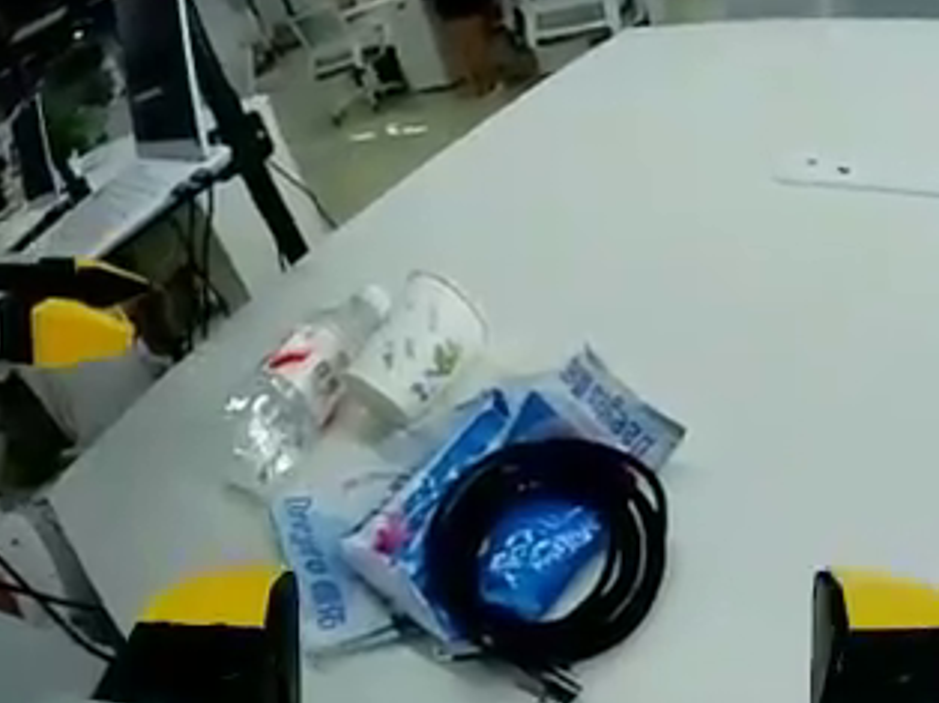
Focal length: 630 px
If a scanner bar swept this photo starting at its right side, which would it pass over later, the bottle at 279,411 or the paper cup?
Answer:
The bottle
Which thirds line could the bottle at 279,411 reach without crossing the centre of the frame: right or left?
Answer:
Left
